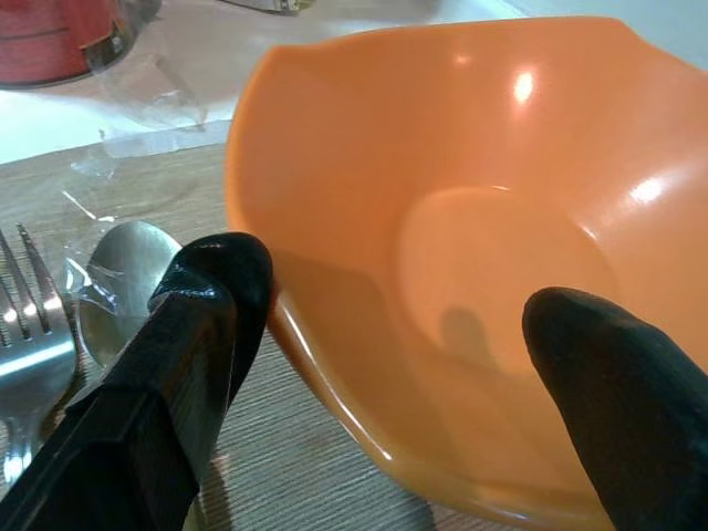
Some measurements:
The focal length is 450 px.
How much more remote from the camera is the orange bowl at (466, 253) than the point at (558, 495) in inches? 3.9 inches.
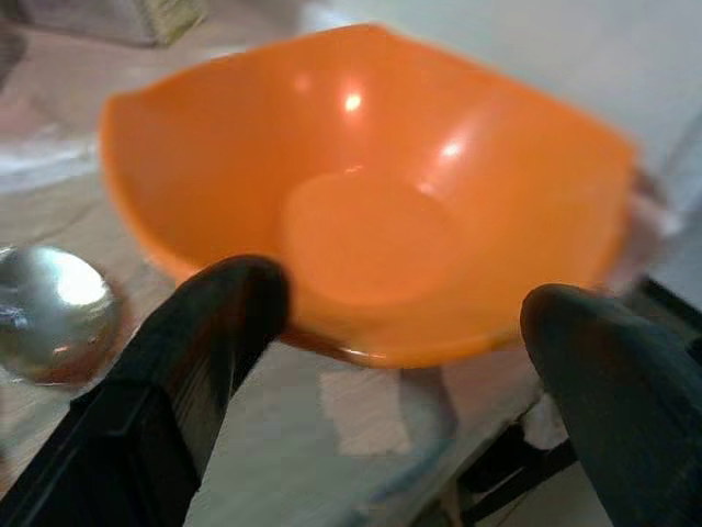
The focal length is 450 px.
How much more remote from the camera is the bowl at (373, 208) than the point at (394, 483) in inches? 3.2 inches.
